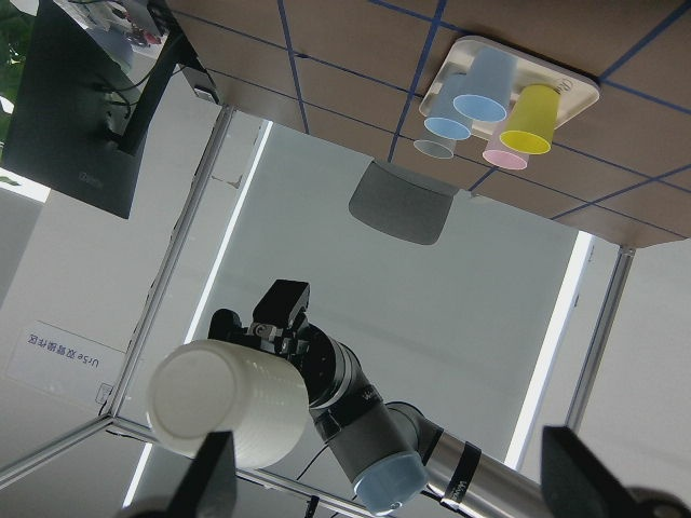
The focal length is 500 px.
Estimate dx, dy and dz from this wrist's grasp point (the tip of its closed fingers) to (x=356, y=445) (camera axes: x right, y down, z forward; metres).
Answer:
(-0.002, 0.147, 0.392)

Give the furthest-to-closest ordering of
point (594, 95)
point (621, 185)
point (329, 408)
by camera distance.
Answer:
1. point (621, 185)
2. point (594, 95)
3. point (329, 408)

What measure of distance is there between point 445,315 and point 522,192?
4.277ft

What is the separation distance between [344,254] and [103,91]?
1552mm

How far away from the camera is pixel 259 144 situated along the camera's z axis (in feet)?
8.35

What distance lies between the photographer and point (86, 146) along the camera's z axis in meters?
1.06

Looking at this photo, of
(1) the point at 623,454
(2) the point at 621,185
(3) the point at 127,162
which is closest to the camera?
(2) the point at 621,185

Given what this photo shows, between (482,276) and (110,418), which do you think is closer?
(110,418)

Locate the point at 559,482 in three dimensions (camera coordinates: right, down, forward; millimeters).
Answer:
(56, 59, 133)

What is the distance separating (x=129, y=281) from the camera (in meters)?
2.45

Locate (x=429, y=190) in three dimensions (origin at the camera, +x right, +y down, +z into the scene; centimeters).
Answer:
(35.0, -29.5, 215.9)

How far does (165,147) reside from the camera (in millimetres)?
2508

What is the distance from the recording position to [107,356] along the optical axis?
7.925ft

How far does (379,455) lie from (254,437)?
0.791 feet

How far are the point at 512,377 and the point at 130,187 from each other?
194.6 centimetres

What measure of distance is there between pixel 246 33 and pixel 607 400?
91.93 inches

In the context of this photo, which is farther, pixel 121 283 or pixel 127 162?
pixel 121 283

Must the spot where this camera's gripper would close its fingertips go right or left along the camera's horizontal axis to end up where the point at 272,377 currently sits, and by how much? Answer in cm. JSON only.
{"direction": "left", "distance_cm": 6.7}

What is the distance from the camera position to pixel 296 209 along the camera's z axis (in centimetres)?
252.3

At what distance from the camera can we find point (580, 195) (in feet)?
3.72

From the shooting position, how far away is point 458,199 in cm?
252.0

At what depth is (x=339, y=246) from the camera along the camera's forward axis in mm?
2506

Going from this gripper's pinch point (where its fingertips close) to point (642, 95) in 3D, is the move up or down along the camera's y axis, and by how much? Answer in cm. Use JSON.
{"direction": "up", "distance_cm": 28.2}

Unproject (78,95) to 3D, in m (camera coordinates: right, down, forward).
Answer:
(-0.537, -0.326, 0.997)

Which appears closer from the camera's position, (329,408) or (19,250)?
(329,408)

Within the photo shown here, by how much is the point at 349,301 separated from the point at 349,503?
125.1cm

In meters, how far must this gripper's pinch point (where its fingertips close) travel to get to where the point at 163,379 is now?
0.24
